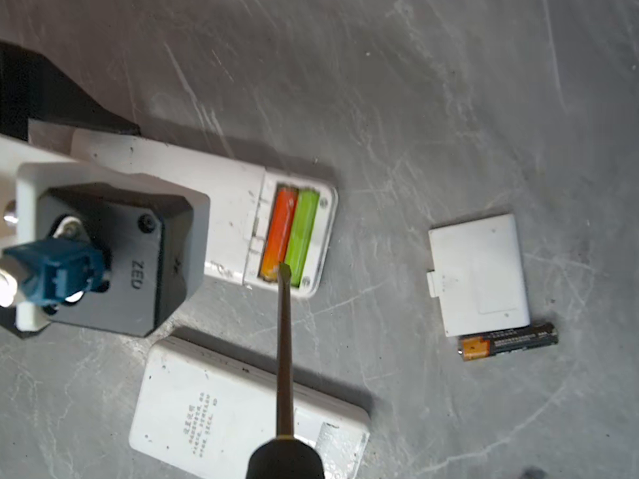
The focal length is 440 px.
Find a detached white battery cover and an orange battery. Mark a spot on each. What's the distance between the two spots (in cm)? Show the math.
Detached white battery cover: pixel (475, 279), depth ≈ 21.0 cm
Orange battery: pixel (283, 202), depth ≈ 21.1 cm
Difference in the image plane ≈ 9.8 cm
Depth difference = 21.1 − 21.0 = 0.1 cm
Total distance = √(difference in the image plane² + depth difference²) = √(9.8² + 0.1²) = 9.8 cm
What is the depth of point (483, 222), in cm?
20.5
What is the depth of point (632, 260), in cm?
20.1
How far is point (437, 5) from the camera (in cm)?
20.2
